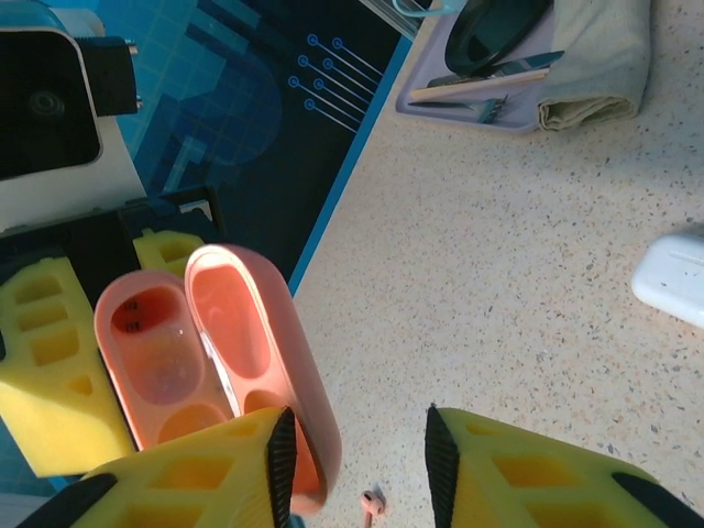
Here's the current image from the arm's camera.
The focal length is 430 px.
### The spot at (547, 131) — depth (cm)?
Approximately 37.6 centimeters.

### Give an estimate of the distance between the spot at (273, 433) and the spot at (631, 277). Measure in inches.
Close to 10.7 inches.

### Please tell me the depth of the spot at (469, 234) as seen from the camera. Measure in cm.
Around 41.2 centimeters.

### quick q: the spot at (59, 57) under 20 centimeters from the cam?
Yep.

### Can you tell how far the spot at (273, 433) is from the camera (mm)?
The spot at (273, 433) sits about 76 millimeters away.

